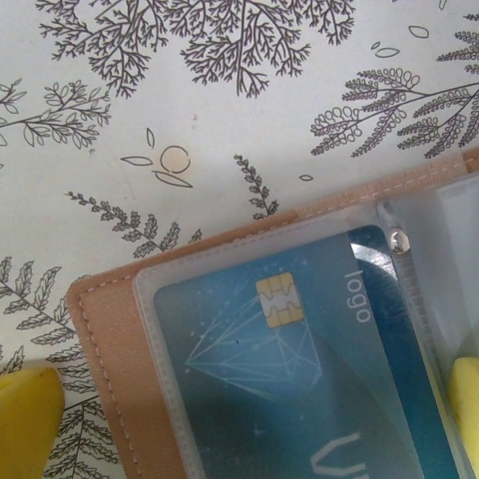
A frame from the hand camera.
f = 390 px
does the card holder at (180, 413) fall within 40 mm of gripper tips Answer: Yep
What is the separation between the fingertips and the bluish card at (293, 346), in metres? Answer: 0.015 m away.
